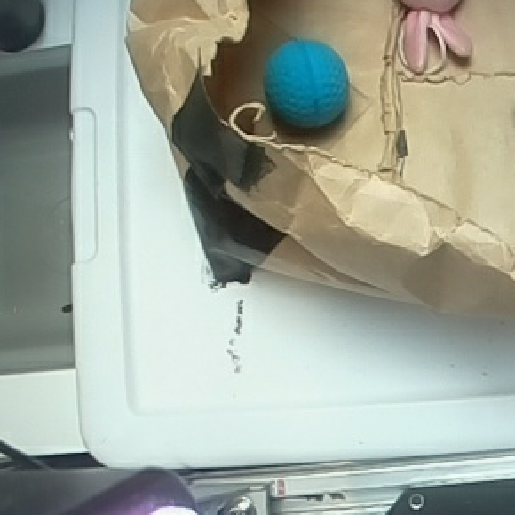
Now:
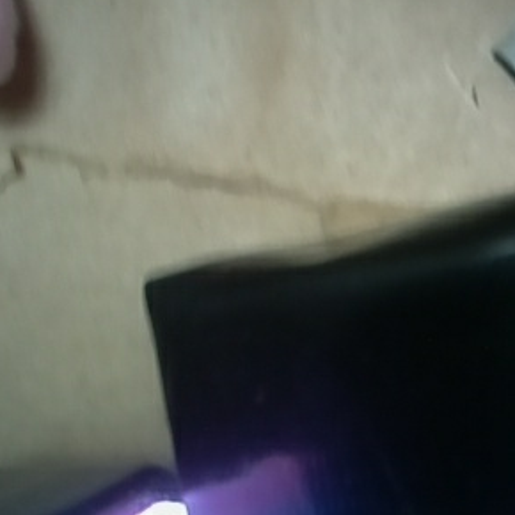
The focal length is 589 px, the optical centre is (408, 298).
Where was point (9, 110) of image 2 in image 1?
[464, 64]
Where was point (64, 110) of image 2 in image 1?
[478, 63]
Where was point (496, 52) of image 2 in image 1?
out of view
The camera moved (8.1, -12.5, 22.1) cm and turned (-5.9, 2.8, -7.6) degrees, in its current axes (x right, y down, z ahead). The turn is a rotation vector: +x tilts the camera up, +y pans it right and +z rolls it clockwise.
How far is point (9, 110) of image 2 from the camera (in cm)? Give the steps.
Same point in image 1: (464, 64)
Lens distortion: too large to triangulate
Depth ≈ 6.8 cm
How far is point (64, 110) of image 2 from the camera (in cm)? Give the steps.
Same point in image 1: (478, 63)
Lens distortion: too large to triangulate
Depth ≈ 6.8 cm
